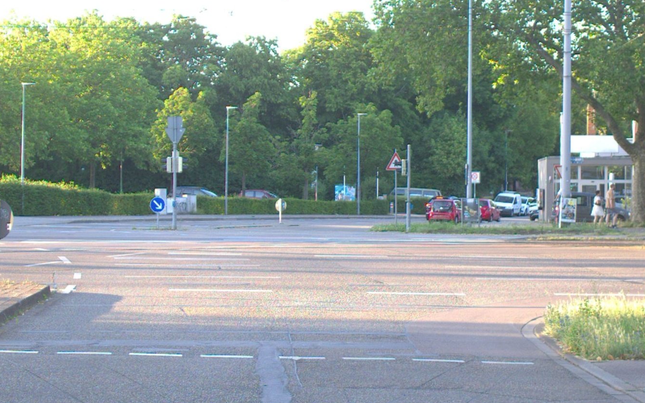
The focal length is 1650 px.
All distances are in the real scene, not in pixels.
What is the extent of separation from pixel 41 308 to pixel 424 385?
8384 mm

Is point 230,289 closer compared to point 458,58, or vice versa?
point 230,289

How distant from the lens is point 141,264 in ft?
101

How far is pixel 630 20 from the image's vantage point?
72.7m

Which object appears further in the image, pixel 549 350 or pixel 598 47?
pixel 598 47

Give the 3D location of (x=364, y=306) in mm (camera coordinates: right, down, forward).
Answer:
(583, 1457, 23103)

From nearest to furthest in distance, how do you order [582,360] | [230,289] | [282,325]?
[582,360] < [282,325] < [230,289]

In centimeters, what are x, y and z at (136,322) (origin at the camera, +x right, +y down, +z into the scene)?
(-218, 141, 1930)

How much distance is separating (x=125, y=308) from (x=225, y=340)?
438 centimetres

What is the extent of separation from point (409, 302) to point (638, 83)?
40.8 meters

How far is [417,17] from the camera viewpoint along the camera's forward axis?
6691 centimetres

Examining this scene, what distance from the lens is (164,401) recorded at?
12.7m

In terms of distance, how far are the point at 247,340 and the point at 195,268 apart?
12.5 meters

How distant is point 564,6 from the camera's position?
2531 inches

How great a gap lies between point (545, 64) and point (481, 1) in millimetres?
8172

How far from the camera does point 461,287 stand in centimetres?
2659

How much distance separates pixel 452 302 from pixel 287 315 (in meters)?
3.92

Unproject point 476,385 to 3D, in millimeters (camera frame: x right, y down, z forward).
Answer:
(1338, 1593, 14354)

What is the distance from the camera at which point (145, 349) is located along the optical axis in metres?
16.4

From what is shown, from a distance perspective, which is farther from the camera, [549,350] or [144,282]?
[144,282]

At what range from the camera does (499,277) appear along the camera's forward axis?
28777 mm

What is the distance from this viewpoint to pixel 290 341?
57.8 ft

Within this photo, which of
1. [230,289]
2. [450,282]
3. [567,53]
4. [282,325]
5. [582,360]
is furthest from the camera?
[567,53]
